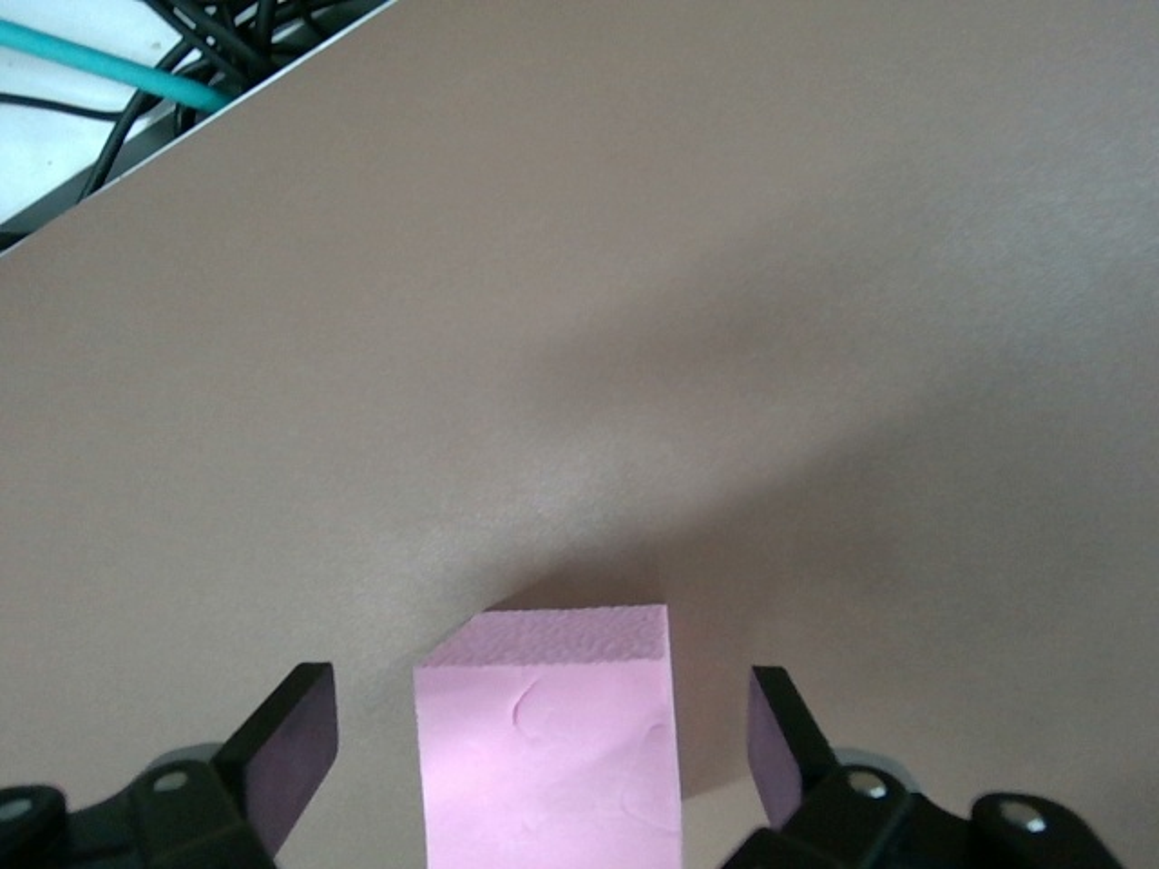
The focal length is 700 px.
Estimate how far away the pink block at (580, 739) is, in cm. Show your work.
Real span ≈ 6.0 cm
Edge pixels: (421, 746), (674, 736)
Span in the image = √((674 − 421)² + (746 − 736)²) = 253 px
Depth = focal length × real span ÷ span in the image = 700 × 6.0 ÷ 253 = 16.6 cm
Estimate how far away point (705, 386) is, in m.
0.22
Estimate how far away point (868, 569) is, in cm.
21.0
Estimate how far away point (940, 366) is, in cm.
20.8
